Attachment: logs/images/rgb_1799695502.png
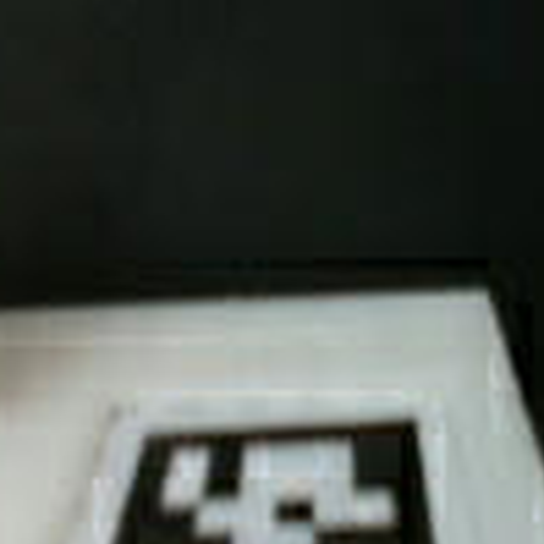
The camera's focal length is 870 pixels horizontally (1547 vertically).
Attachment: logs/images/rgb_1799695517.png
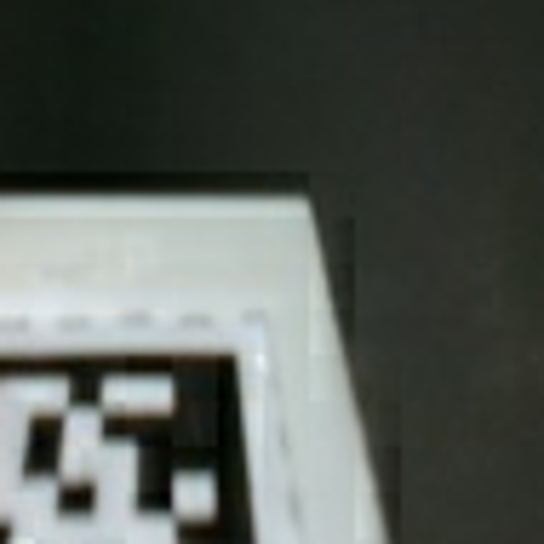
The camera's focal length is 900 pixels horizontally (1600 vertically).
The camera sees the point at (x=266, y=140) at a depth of 13 centimetres.
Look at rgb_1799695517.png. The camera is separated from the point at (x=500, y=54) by 13 centimetres.
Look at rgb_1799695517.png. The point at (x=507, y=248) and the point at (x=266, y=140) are 4 centimetres apart.
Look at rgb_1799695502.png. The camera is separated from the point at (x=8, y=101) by 8 centimetres.
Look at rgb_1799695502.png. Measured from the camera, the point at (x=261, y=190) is 8 centimetres away.
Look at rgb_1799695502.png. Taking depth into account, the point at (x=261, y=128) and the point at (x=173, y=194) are 1 centimetre apart.
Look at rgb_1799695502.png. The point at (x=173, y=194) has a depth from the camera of 8 centimetres.
